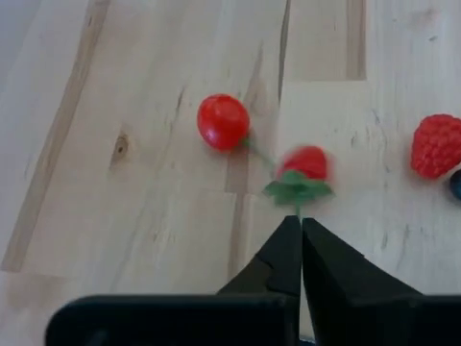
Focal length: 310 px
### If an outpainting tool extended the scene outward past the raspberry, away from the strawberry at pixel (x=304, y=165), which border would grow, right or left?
right

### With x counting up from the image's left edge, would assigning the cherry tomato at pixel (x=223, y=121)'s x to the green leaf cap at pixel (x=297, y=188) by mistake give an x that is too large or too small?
too small

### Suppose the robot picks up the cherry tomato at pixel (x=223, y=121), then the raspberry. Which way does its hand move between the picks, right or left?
right

